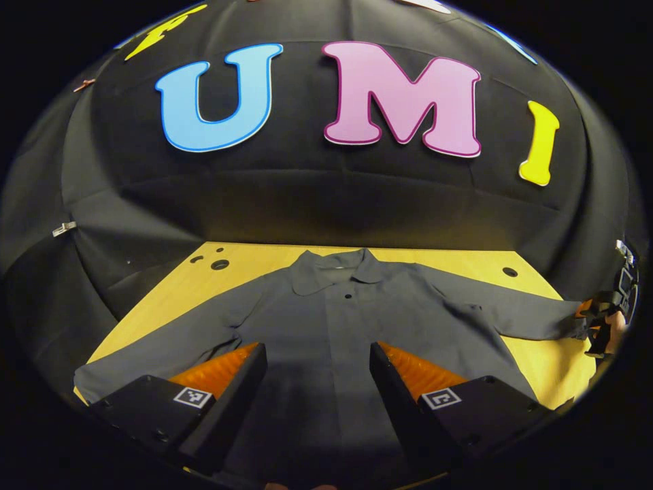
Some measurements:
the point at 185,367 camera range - 23.4 cm.
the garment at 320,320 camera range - 36.7 cm.
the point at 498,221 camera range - 44.8 cm.
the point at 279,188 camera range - 48.9 cm.
